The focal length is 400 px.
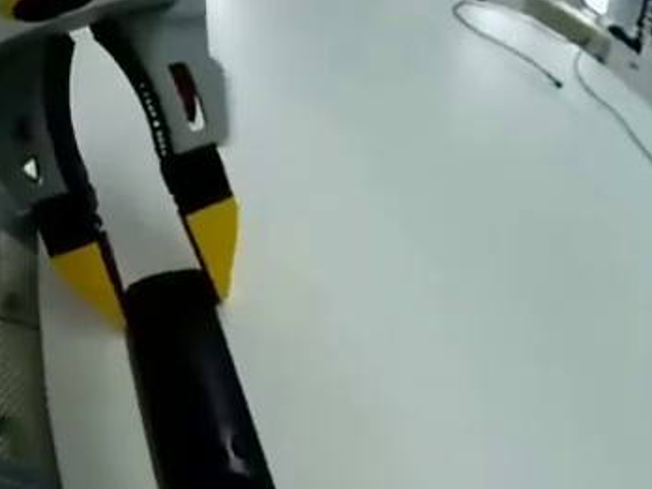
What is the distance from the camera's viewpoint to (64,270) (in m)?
0.129

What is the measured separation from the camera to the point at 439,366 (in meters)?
0.170

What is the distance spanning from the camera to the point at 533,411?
162 mm

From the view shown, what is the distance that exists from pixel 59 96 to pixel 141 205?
104 mm

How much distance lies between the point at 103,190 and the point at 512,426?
26.0 centimetres

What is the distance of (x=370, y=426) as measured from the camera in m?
0.147

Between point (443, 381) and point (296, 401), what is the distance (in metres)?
0.067

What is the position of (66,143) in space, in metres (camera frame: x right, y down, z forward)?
(-0.091, -0.044, 0.121)

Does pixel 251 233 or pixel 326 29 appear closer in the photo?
pixel 251 233

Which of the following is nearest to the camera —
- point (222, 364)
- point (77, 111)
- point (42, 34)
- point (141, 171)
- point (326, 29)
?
point (42, 34)

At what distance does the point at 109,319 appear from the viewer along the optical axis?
162mm

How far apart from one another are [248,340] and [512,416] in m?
0.128

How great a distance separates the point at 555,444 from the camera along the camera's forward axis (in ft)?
0.499

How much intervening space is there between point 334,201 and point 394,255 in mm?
47

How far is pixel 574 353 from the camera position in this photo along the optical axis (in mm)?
188

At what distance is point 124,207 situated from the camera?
0.210 metres

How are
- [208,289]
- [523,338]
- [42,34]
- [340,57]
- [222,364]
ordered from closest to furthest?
1. [42,34]
2. [222,364]
3. [208,289]
4. [523,338]
5. [340,57]

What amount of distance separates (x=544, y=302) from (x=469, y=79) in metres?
0.289

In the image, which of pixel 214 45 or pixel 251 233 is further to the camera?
pixel 214 45

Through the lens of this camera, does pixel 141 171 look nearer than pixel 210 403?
No

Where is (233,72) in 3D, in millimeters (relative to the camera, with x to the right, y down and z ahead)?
(-73, -162, 333)

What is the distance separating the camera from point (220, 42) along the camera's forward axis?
0.388m

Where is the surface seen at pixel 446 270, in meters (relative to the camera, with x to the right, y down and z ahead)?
(0.065, 0.011, 0.207)
